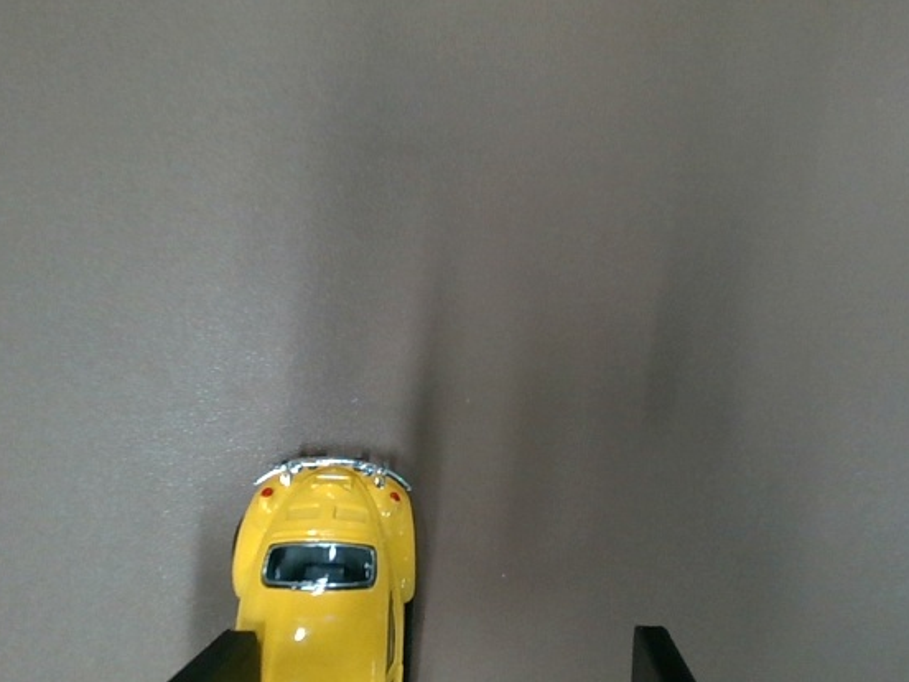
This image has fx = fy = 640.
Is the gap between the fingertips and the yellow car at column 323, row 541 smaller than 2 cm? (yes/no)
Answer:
No.
